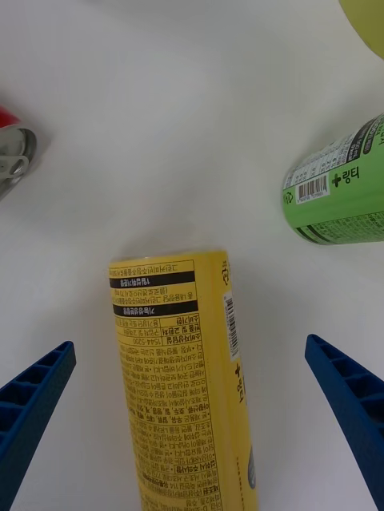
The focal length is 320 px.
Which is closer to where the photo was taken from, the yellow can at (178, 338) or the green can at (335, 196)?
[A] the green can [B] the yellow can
B
